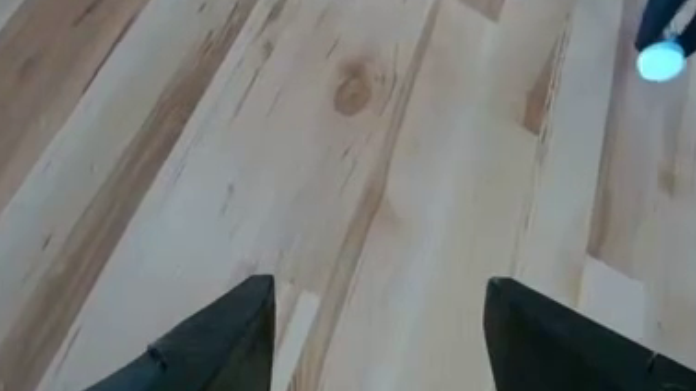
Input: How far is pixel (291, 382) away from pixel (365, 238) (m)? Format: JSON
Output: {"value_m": 0.076}
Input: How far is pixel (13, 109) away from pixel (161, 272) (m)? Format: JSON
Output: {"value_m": 0.091}
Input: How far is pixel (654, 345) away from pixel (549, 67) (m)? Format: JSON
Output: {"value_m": 0.176}
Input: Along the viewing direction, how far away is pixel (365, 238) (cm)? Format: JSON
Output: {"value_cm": 28.7}
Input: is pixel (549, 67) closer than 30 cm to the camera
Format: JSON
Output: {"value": false}
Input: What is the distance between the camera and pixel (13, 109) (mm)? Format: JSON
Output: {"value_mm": 245}
